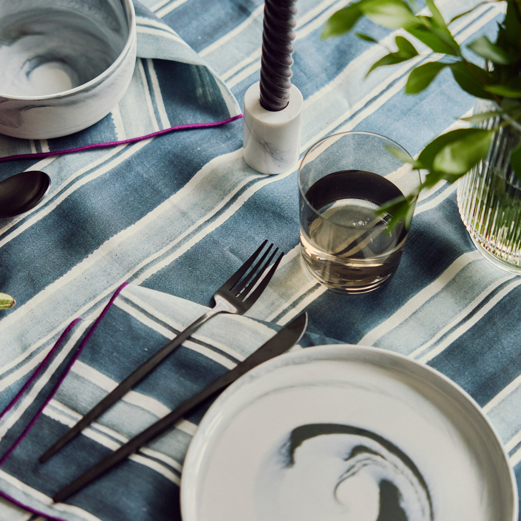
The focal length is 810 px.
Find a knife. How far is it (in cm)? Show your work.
Location: (177, 413)
Edges: (54, 500), (307, 321)
Span in pixels = √((307 - 54)² + (500 - 321)²) = 310 px
Physical span ≈ 19.4 cm
Distance from the camera = focal length × physical span / span in pixels = 810 × 19.4 / 310 = 50.7 cm
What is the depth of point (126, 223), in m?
0.593
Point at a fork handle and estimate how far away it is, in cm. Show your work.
Location: (132, 381)
Edges: (39, 461), (221, 305)
Span in pixels = √((221 - 39)² + (461 - 305)²) = 240 px
Physical span ≈ 15.2 cm
Distance from the camera = focal length × physical span / span in pixels = 810 × 15.2 / 240 = 51.3 cm
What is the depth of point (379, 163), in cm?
56.5
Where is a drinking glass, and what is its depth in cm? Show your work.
Location: (352, 210)
Edges: (348, 292), (356, 132)
Span in pixels = √((356 - 348)² + (292 - 132)²) = 160 px
Physical span ≈ 11.0 cm
Distance from the camera = focal length × physical span / span in pixels = 810 × 11.0 / 160 = 55.7 cm
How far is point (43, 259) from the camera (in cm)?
57.9
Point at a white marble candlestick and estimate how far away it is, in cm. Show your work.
Location: (272, 133)
Edges: (257, 82), (272, 173)
Span in pixels = √((272 - 257)² + (173 - 82)²) = 92 px
Physical span ≈ 6.7 cm
Distance from the camera = focal length × physical span / span in pixels = 810 × 6.7 / 92 = 59.0 cm
